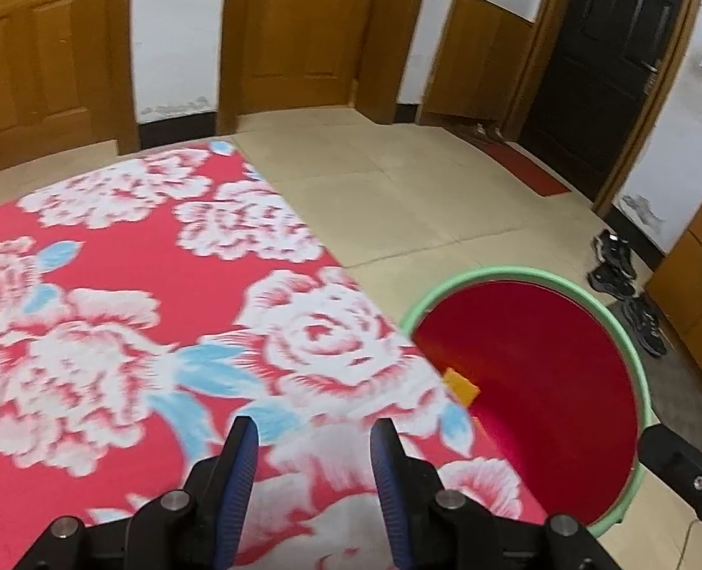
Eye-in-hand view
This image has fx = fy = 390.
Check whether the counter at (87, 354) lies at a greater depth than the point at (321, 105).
No
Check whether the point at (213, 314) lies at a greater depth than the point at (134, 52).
No
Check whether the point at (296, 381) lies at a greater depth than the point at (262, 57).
No
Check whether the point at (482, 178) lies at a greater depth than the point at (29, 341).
Yes
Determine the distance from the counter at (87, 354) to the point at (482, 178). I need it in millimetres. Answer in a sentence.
That's roughly 1884 millimeters.
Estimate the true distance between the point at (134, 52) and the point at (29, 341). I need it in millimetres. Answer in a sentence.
I'd say 1474 millimeters.
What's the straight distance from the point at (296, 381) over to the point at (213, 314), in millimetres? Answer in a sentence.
That's roughly 63 millimeters.
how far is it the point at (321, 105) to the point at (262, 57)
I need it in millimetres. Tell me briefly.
Looks like 493 millimeters.
